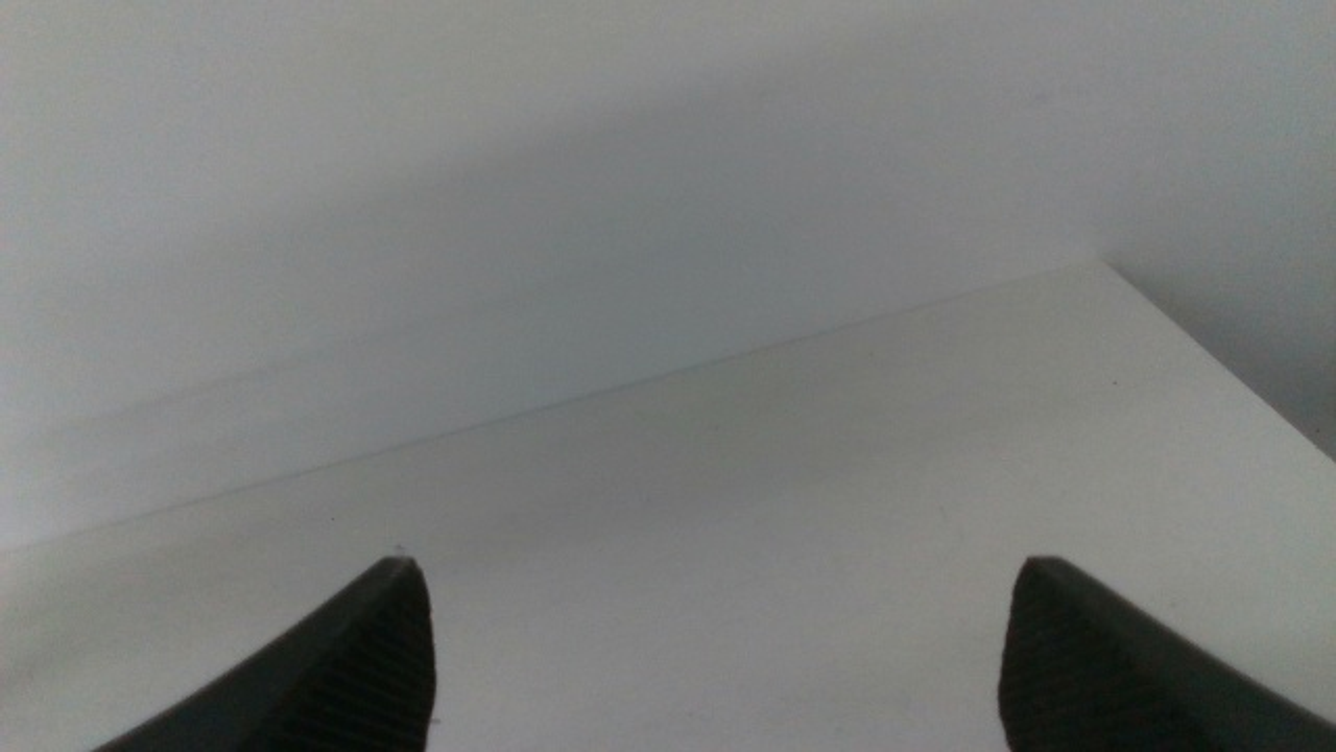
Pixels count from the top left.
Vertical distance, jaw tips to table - 19 cm
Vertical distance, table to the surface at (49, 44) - 32 cm
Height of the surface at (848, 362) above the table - 0 cm
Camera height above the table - 27 cm
